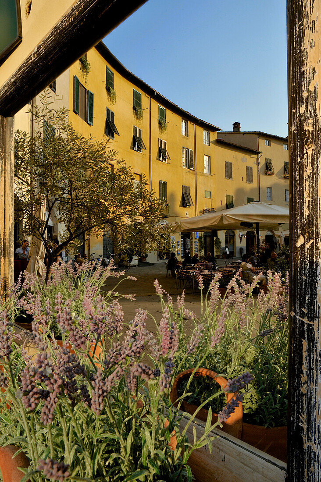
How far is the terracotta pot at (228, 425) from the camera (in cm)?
133.6
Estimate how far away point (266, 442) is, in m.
1.312
